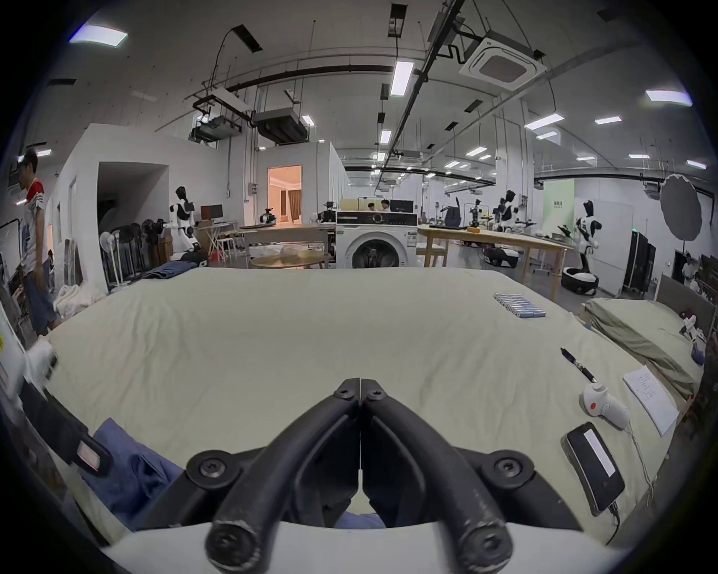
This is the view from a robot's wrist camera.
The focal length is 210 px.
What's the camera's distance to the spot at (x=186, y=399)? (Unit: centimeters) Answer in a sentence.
The camera is separated from the spot at (x=186, y=399) by 25.5 centimeters.
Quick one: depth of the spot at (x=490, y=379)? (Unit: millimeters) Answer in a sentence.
The spot at (x=490, y=379) lies at roughly 324 millimeters from the camera.
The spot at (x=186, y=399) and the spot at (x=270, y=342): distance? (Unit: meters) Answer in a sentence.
The distance from the spot at (x=186, y=399) to the spot at (x=270, y=342) is 0.222 meters.
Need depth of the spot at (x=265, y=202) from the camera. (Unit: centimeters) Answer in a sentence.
In camera coordinates, the spot at (x=265, y=202) has a depth of 601.0 centimeters.
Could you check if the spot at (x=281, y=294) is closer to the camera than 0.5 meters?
No.
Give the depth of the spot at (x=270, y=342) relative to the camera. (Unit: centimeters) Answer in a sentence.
The camera sees the spot at (x=270, y=342) at a depth of 44.1 centimeters.
